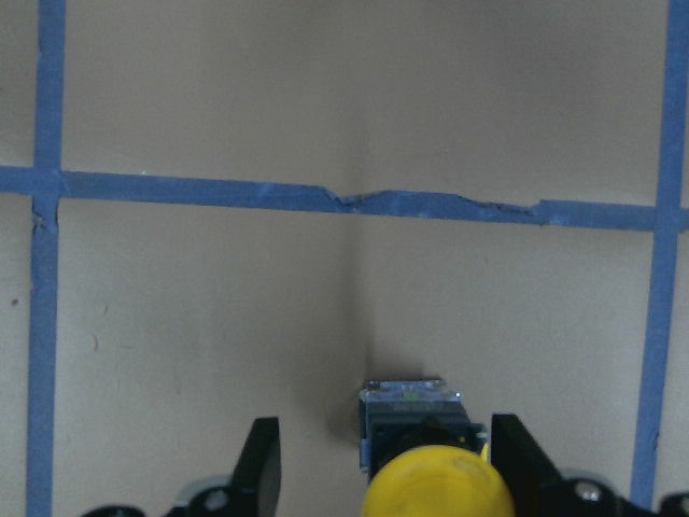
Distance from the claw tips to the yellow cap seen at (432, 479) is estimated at 4.1 centimeters.
